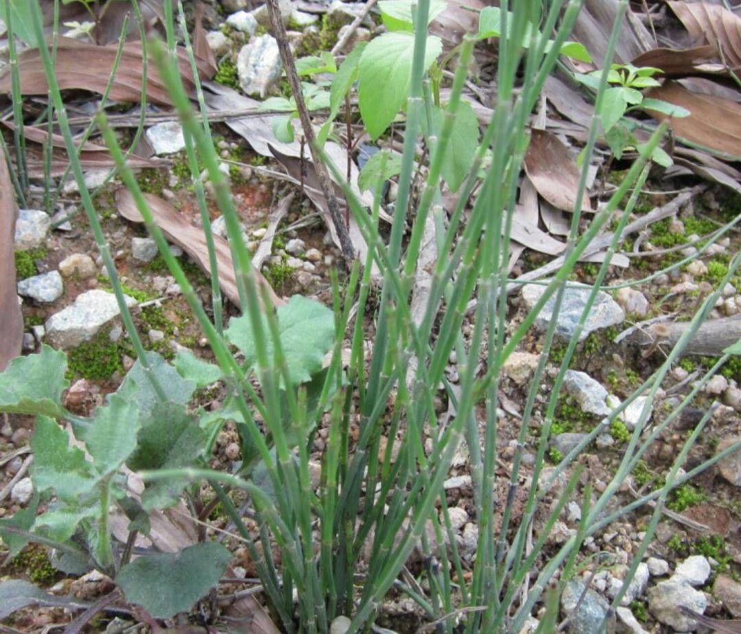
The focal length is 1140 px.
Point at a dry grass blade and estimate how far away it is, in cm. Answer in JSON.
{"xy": [190, 241], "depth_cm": 58.0}
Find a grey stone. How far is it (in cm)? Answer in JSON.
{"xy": [574, 310], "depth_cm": 58.0}
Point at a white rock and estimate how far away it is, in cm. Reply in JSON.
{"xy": [83, 318], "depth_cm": 53.8}
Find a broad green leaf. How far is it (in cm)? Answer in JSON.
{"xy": [173, 578], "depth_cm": 39.8}
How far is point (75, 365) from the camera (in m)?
0.53
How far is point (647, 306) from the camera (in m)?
0.59
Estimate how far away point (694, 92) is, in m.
0.68
